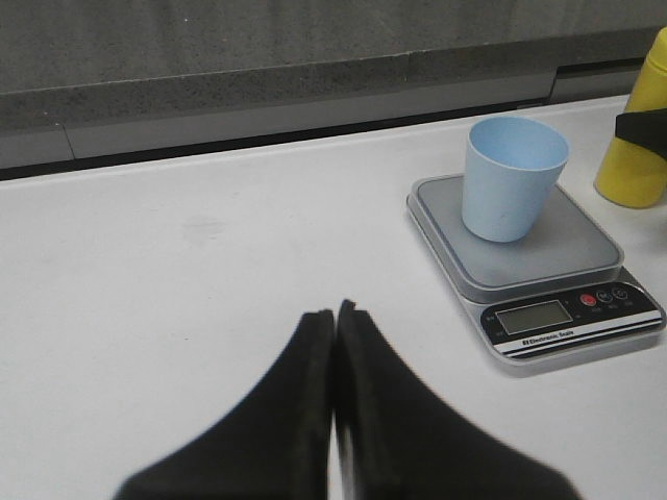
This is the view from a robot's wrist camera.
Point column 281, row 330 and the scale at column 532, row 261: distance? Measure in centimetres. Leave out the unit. 20.8
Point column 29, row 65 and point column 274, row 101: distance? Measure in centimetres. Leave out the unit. 25.1
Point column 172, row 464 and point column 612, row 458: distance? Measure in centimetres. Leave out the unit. 35.2
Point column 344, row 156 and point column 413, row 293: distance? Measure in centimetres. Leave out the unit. 21.5
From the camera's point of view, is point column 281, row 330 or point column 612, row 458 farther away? point column 281, row 330
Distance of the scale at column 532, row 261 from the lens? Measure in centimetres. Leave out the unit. 41.5
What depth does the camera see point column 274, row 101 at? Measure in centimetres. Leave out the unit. 56.7
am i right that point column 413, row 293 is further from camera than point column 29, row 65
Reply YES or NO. NO.
